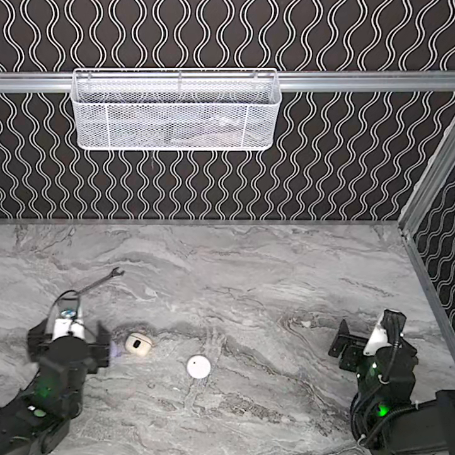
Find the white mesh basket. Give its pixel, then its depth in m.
(141, 108), 0.611 m
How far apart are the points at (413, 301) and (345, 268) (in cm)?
16.5
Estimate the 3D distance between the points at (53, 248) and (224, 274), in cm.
43.2
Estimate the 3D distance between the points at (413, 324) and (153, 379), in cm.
58.7
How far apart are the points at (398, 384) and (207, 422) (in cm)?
35.4
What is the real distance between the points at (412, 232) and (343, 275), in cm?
28.8
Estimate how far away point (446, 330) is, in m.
1.083
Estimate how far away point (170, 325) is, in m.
1.032
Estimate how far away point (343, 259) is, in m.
1.161
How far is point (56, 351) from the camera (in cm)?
65.7
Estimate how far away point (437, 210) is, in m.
1.135
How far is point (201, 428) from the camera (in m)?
0.894
